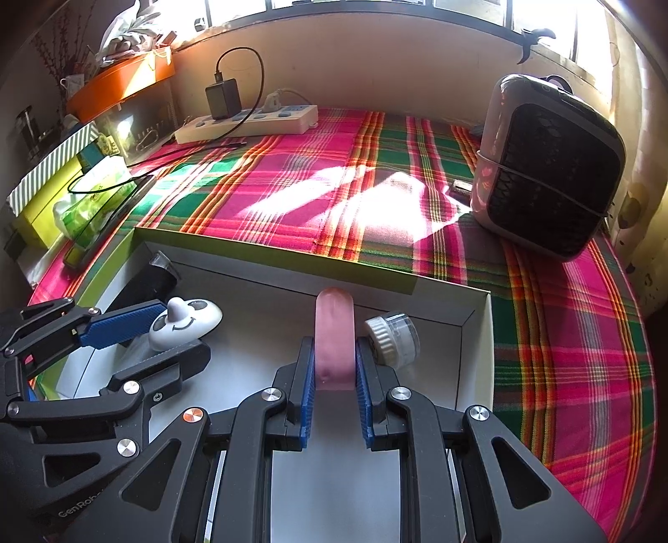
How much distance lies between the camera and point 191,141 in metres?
0.347

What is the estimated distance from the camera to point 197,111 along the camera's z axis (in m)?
0.423

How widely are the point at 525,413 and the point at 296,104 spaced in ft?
1.627

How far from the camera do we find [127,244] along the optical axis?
149mm

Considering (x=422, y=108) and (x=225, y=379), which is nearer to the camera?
(x=225, y=379)

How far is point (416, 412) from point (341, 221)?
15.0 cm

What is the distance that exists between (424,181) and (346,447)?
0.750ft

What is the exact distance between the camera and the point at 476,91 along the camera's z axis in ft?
0.939

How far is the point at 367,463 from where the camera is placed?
3.71 inches

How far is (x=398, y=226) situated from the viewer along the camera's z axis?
0.185 meters

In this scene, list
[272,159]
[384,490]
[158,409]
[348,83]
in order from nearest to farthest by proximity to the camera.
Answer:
1. [384,490]
2. [158,409]
3. [272,159]
4. [348,83]

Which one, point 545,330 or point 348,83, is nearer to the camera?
point 545,330

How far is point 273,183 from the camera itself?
0.228 m

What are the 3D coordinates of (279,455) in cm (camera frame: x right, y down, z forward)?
(-2.4, 8.1, 9.8)

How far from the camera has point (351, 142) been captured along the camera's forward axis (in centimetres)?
28.4

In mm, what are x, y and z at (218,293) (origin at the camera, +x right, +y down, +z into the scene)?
(-72, 8, 153)

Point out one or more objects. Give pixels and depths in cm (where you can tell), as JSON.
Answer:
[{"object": "pink tube", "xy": [335, 334], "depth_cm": 11.0}, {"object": "heater", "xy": [547, 167]}, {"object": "clear jar", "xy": [395, 337]}]

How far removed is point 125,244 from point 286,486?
0.627 feet
